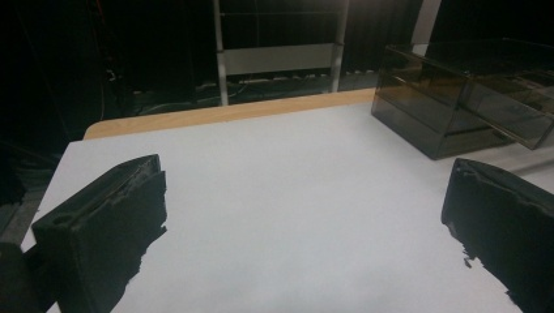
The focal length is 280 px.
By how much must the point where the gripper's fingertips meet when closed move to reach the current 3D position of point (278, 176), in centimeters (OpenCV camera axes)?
(-0.8, 1.4, 19.4)

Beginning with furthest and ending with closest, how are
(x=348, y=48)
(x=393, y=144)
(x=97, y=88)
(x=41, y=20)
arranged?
(x=348, y=48) > (x=97, y=88) > (x=41, y=20) > (x=393, y=144)

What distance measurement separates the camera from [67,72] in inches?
43.53

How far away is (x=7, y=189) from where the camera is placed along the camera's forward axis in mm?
1129

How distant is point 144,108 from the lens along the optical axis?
1.84 meters

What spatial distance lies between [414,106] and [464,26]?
1207mm

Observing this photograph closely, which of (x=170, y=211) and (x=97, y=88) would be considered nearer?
(x=170, y=211)

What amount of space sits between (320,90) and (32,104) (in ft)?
5.50

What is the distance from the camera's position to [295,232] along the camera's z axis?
0.24 metres

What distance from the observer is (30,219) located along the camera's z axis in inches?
43.21

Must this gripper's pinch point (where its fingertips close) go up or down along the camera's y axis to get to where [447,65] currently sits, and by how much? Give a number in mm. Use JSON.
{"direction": "up", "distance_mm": 105}

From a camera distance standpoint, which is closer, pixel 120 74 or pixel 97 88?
pixel 97 88

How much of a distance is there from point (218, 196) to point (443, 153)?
264 mm

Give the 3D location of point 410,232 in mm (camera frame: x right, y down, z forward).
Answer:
(116, 66, 246)

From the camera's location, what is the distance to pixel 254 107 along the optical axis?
0.48 metres

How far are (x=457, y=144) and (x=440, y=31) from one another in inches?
50.34

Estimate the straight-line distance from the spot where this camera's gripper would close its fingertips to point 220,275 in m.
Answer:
0.14

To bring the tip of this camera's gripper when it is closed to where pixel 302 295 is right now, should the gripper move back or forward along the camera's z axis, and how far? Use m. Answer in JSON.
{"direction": "forward", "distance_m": 0.083}

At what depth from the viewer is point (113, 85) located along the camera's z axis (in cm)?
159.9

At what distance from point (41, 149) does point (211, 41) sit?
1075 mm

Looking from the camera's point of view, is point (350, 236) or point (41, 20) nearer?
point (350, 236)

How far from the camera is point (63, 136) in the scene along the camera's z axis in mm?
1149

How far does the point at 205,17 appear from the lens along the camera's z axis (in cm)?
167.3

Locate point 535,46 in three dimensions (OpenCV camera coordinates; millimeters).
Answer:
(373, -160, 408)

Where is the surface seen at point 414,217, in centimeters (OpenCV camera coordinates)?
(12.7, 5.6, 26.1)

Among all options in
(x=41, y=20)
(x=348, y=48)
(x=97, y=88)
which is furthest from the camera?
(x=348, y=48)

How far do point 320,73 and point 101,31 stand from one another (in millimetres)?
1502
